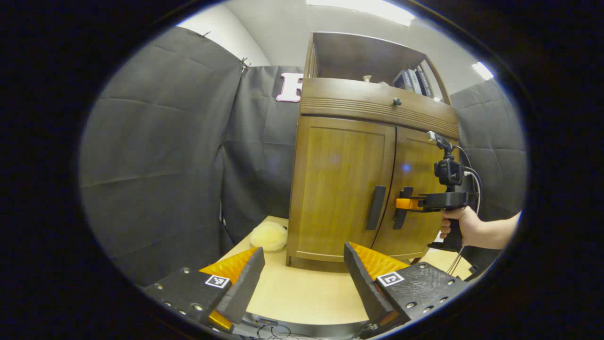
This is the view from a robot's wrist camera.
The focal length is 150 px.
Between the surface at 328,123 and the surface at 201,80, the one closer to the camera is the surface at 328,123.
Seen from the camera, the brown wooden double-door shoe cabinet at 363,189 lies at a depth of thirty-five centimetres.
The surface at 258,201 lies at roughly eighty-seven centimetres from the camera.
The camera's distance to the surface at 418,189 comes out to thirty-two centimetres.
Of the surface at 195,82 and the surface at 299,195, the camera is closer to the surface at 299,195.
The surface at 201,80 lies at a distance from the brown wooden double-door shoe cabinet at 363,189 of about ninety-five centimetres.
